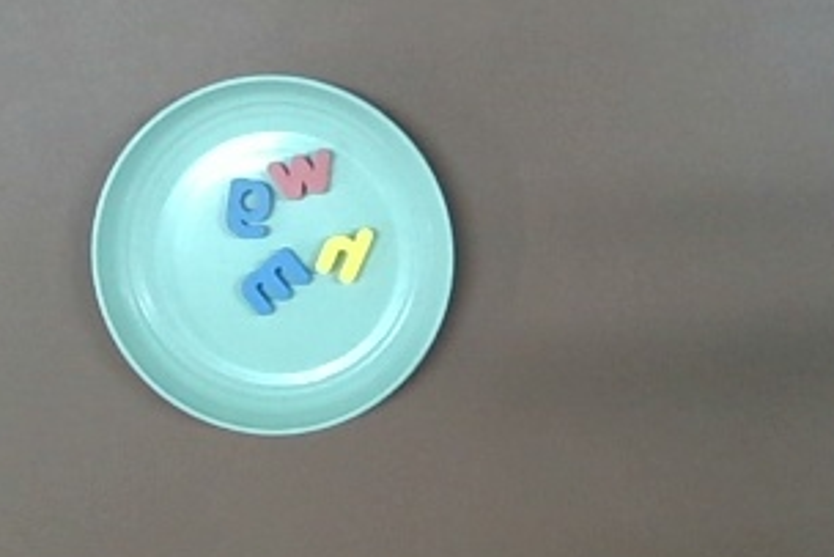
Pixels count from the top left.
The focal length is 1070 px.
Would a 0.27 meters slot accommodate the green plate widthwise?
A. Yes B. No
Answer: A. Yes
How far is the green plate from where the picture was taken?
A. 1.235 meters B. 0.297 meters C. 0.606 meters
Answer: C. 0.606 meters
